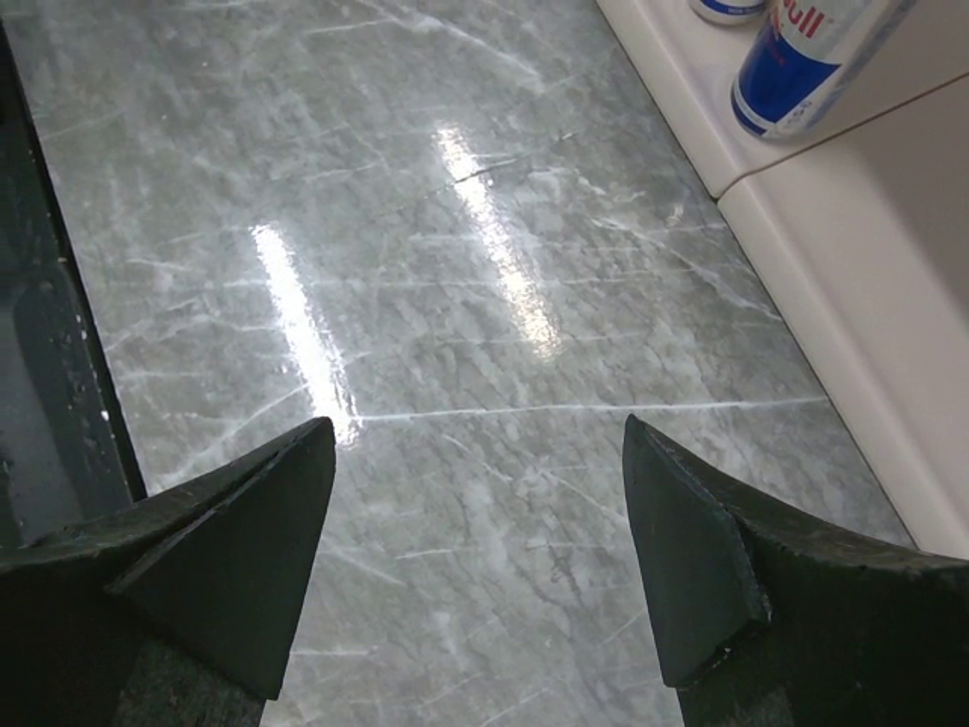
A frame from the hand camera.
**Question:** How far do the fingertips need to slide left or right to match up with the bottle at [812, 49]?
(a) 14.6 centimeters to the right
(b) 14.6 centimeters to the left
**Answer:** (a)

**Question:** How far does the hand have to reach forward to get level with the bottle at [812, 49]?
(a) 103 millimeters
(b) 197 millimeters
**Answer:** (b)

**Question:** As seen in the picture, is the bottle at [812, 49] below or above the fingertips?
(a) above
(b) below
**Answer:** (a)

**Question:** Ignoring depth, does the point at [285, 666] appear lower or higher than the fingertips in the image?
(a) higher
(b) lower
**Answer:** (b)

